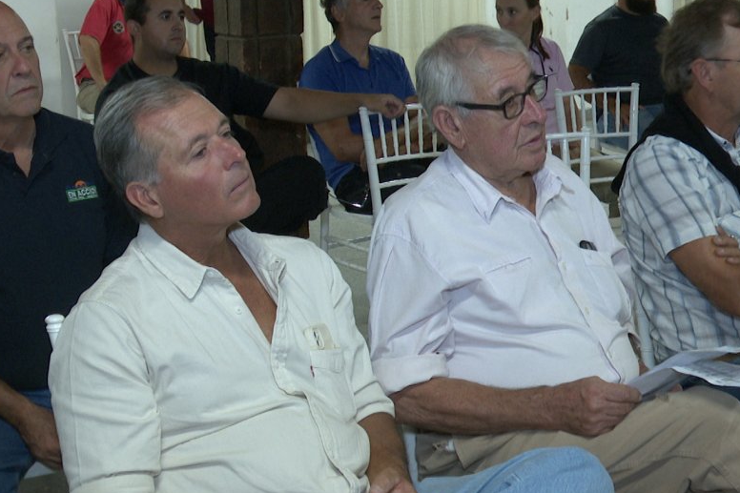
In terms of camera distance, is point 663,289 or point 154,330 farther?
point 663,289

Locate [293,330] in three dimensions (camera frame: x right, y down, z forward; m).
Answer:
(-0.11, 0.12, 1.60)

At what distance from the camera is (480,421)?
1.76 m

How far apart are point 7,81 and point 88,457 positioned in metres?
0.93

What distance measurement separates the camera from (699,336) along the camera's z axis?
2131 mm

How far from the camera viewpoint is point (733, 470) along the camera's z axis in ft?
5.34

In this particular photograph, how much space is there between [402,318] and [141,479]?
0.56 m

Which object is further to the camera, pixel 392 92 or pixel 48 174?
pixel 392 92

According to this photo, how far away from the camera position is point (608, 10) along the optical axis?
524cm

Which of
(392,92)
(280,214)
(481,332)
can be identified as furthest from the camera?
(392,92)

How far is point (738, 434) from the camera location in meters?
1.65

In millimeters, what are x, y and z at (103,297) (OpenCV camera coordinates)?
(-364, 69, 1481)

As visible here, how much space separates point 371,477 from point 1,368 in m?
0.84

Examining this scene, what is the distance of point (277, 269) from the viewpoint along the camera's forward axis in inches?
64.8

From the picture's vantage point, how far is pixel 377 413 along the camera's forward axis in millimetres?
1678

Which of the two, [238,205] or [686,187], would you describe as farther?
[686,187]

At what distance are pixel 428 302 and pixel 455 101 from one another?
398 millimetres

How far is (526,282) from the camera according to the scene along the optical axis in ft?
6.05

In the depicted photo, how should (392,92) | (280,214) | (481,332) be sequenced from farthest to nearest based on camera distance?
(392,92)
(280,214)
(481,332)

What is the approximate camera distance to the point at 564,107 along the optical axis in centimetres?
448

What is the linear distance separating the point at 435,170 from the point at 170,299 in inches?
25.2

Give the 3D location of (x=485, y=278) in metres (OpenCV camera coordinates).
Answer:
(0.20, 0.06, 1.82)

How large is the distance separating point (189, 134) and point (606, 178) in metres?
2.95
